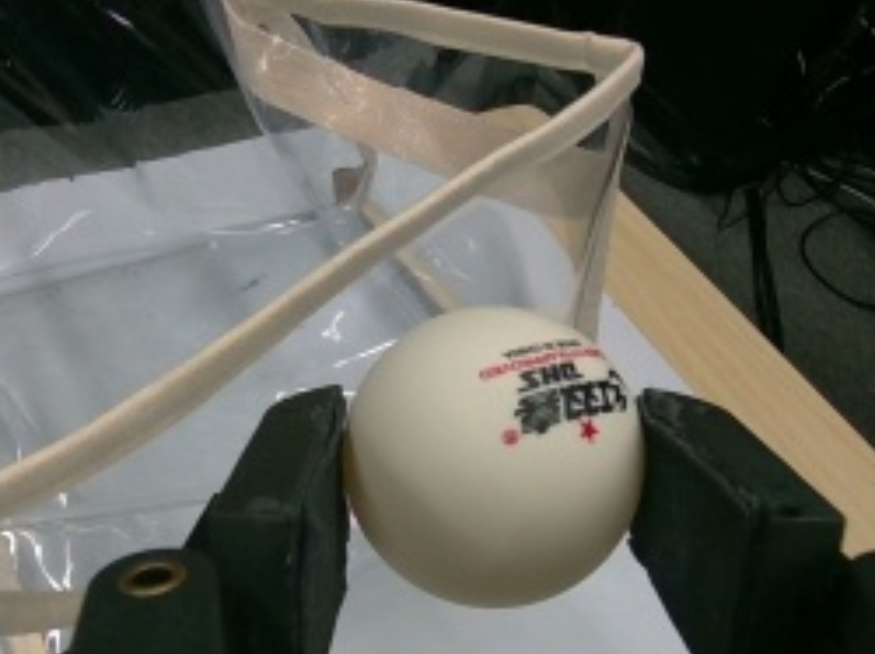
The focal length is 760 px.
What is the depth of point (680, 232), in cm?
148.9
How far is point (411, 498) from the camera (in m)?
0.083
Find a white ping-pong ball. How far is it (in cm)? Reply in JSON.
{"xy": [495, 459], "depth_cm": 8.0}
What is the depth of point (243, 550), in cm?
6.9
